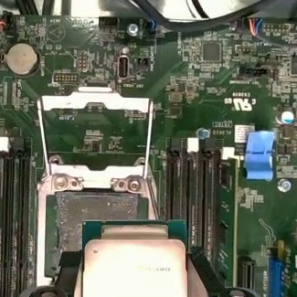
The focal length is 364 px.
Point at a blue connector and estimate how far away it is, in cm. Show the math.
Position in the image: (261, 154)
Edges: (259, 179), (260, 130)
Apparent size = √((260 - 259)² + (179 - 130)²) = 49 px
True size ≈ 3.1 cm
Distance from the camera = focal length · true size / apparent size = 364 · 3.1 / 49 = 23.0 cm
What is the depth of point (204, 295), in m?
0.117
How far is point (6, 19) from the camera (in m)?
0.220
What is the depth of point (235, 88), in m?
0.236
